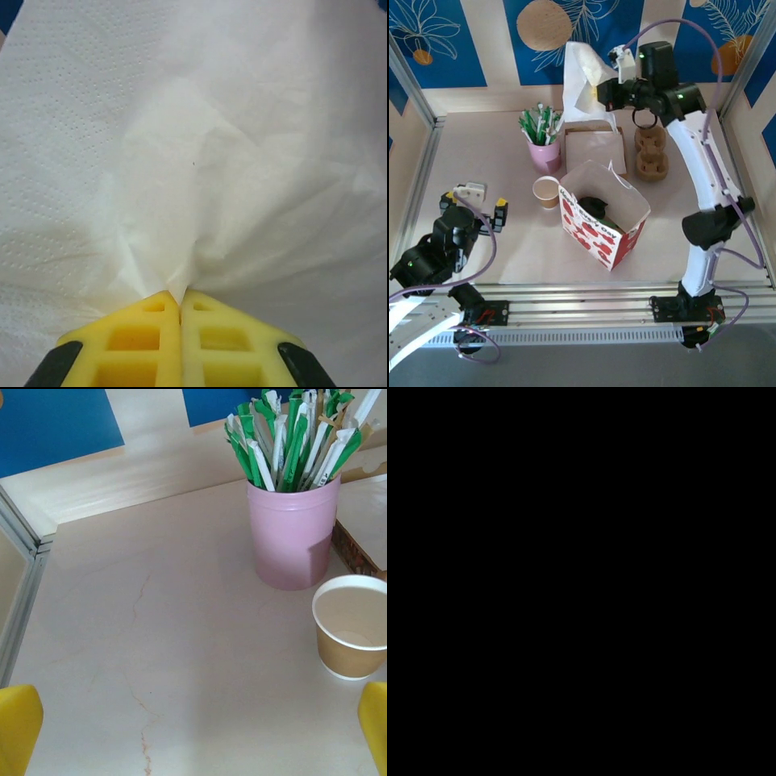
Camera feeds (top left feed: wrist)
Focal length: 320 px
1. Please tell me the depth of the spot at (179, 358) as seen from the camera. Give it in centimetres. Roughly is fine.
Depth: 6 centimetres.
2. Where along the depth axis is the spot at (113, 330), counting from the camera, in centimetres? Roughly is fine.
Roughly 7 centimetres.
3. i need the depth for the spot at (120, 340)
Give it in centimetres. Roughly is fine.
Maybe 7 centimetres.
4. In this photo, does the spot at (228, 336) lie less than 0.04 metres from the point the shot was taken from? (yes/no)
no
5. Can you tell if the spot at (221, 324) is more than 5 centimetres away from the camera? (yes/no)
yes
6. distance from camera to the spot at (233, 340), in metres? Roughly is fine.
Roughly 0.07 metres.
